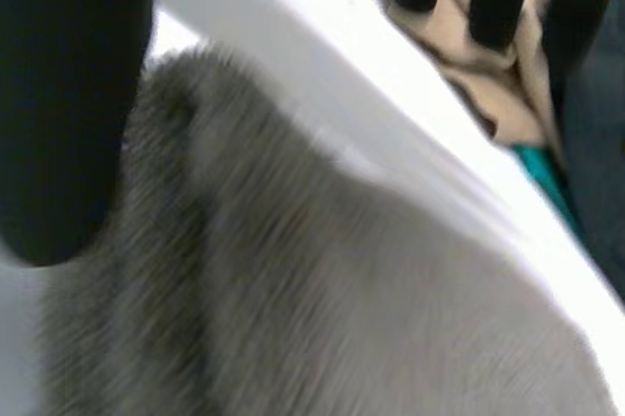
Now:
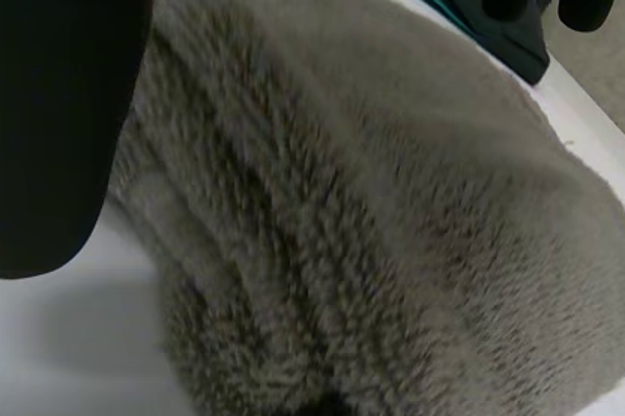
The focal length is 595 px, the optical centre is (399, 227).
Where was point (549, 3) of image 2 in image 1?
out of view
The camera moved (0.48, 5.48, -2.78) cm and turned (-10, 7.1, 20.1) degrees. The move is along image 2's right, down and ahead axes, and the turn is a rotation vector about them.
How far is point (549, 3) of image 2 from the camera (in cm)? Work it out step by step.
Match in image 1: out of view, so can't triangulate
Estimated depth ≈ 83.5 cm
